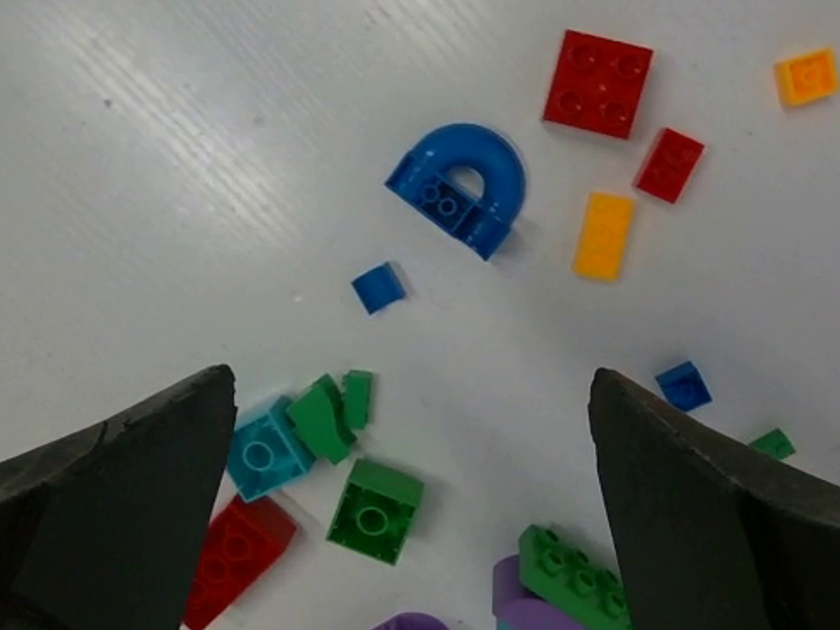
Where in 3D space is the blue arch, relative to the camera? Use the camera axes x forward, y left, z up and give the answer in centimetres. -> 24.9, -1.0, 4.1
